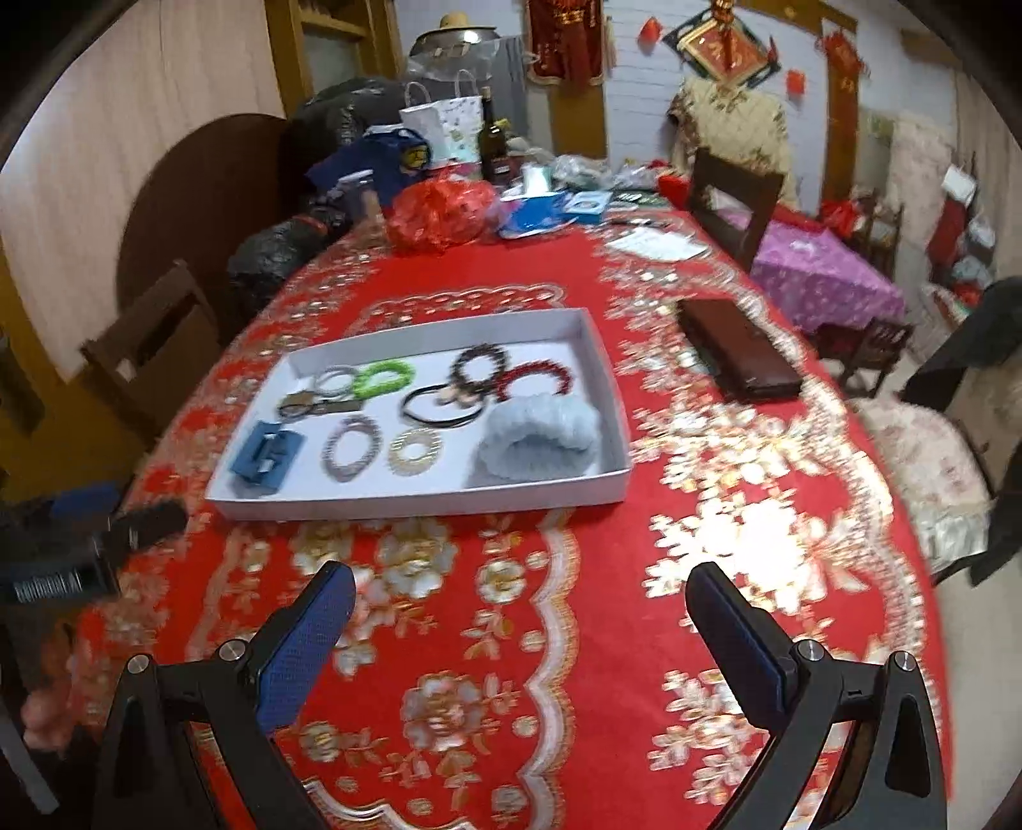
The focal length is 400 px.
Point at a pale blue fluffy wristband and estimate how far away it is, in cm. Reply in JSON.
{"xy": [537, 436], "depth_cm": 25.6}
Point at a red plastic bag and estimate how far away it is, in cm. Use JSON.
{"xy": [438, 214], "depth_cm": 60.9}
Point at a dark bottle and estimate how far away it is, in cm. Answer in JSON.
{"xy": [495, 159], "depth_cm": 75.4}
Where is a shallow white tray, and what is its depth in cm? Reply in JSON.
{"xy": [388, 497], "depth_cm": 24.2}
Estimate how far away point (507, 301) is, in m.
0.46
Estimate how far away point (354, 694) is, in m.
0.19
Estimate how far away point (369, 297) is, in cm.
53.5
